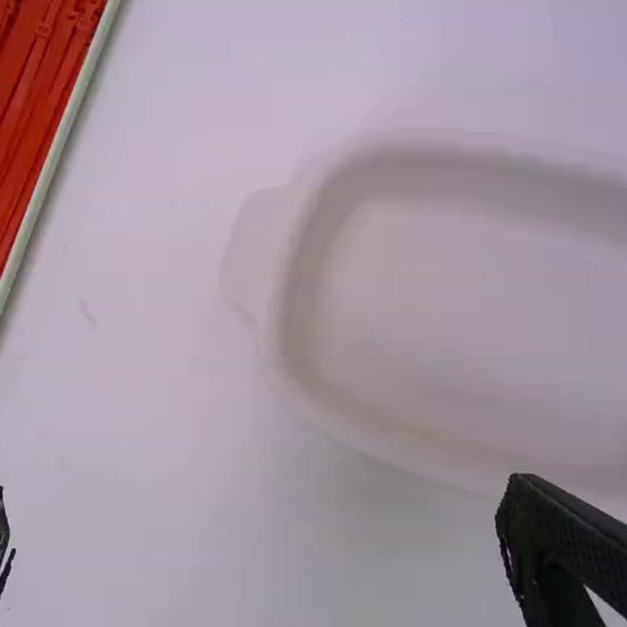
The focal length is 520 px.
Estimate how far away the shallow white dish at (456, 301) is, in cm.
22.6
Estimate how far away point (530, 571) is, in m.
0.09
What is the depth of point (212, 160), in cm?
28.9
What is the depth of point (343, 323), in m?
0.26
